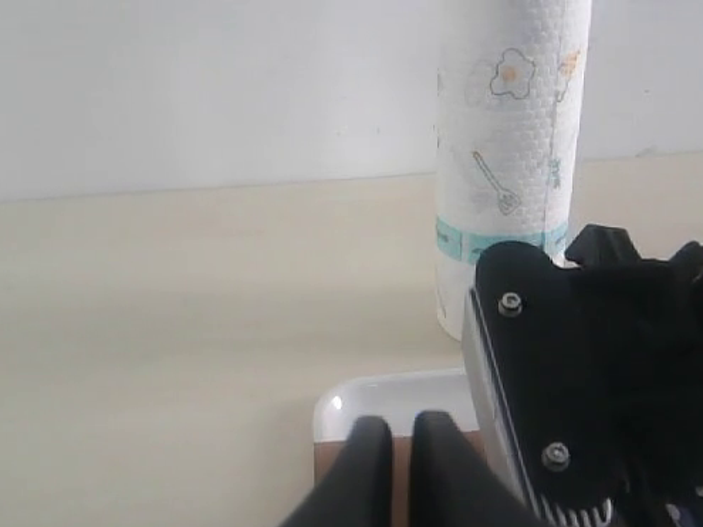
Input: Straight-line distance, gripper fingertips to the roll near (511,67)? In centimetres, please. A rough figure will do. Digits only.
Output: 28
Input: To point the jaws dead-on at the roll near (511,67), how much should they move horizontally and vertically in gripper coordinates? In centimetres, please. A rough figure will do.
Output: right by 5, up by 6
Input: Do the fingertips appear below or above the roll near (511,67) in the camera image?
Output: below
